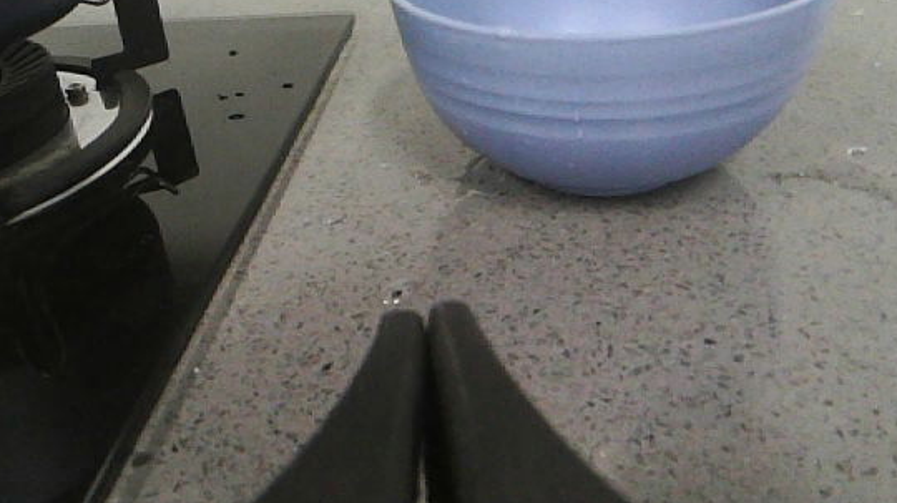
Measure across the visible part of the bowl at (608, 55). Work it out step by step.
Actual span: about 12.4 cm
Opposite edges: (407, 55), (813, 55)
Span in the image = 813 - 407 = 406 px
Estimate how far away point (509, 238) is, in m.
0.269
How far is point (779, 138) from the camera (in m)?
0.313
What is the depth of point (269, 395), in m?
0.212
